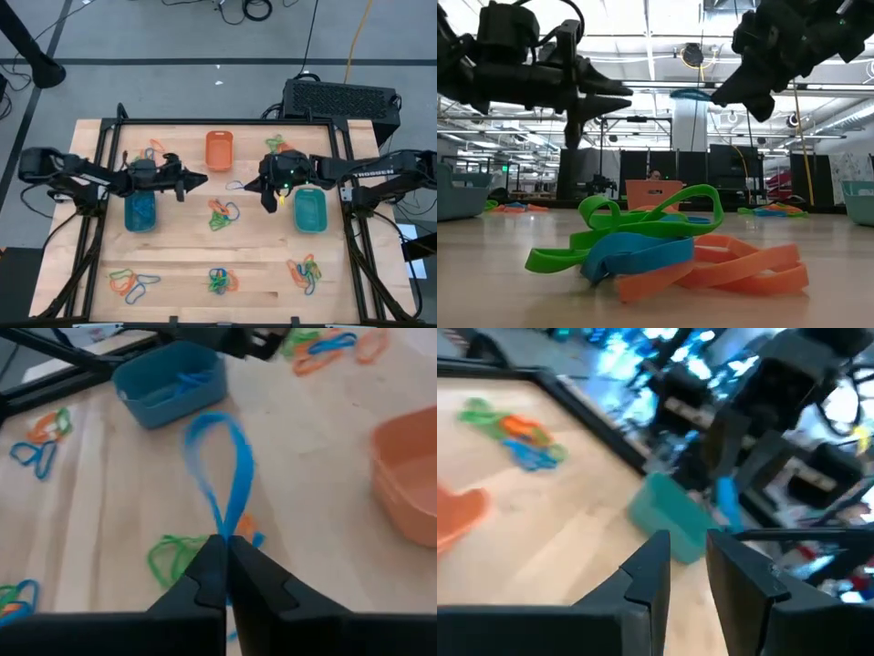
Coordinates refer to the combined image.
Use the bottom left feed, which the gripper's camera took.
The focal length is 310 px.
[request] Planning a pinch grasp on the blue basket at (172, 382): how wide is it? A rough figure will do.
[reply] 14 cm or so.
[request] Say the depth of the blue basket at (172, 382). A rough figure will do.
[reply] Close to 47 cm.
